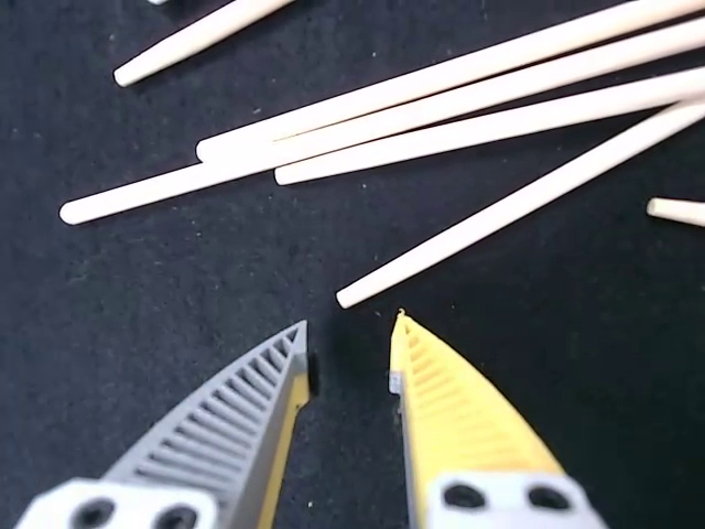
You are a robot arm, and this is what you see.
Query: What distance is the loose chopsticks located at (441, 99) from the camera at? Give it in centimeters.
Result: 11.6 centimeters
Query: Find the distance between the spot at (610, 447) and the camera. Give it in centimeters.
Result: 12.2 centimeters
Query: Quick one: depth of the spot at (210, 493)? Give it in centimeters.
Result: 7.6 centimeters
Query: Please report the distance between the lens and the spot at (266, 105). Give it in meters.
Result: 0.126 meters
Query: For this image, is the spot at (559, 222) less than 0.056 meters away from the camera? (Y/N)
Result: N
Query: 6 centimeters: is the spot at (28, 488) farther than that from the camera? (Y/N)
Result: Y
